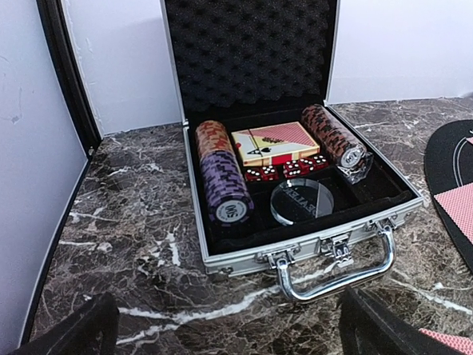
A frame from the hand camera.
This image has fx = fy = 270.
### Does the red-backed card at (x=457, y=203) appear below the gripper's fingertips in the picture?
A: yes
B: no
B

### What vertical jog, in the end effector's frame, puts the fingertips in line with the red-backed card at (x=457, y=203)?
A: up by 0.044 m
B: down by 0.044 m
B

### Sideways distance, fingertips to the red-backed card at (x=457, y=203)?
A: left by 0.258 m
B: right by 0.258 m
B

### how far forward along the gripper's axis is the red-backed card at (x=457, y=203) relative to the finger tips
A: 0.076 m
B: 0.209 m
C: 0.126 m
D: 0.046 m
C

